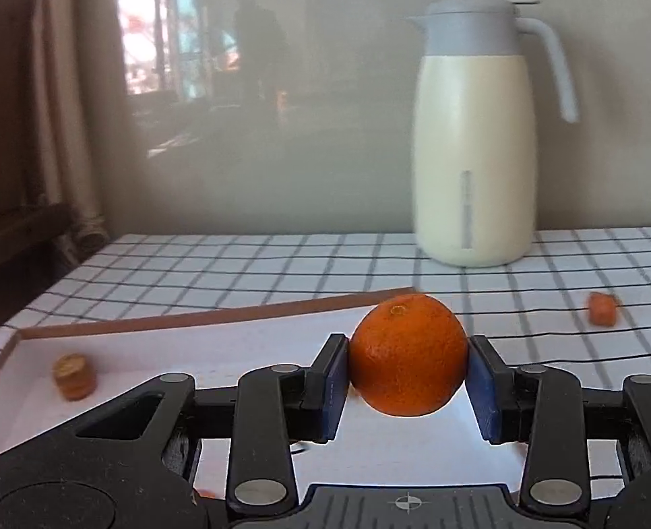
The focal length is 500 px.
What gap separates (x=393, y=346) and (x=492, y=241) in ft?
1.291

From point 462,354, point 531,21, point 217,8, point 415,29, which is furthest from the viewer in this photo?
point 217,8

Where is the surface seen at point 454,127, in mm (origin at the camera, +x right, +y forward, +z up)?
(125, 470, 134)

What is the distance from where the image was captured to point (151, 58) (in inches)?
25.83

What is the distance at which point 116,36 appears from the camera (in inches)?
25.70

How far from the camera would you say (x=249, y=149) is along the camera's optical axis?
0.676 metres

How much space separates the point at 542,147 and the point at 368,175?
0.754 feet

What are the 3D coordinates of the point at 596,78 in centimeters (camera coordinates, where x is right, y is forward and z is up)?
(33.6, 53.8, 23.3)

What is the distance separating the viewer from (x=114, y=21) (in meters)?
0.645

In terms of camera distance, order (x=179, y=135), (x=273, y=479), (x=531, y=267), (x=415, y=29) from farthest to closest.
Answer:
(x=179, y=135), (x=415, y=29), (x=531, y=267), (x=273, y=479)

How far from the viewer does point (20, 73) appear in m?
0.609

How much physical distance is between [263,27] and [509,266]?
0.431m

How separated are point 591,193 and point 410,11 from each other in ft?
1.100

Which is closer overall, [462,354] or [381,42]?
[462,354]

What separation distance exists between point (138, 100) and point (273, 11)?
0.242 meters

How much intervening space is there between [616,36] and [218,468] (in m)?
0.633

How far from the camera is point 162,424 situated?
0.082 m

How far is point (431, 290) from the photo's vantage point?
0.489m

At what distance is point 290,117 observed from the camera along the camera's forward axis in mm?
647

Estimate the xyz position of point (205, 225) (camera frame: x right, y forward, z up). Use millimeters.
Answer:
(-179, 733, 55)

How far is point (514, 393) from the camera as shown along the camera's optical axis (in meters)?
0.100

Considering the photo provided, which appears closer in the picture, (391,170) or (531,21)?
(531,21)

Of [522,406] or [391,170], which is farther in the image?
[391,170]
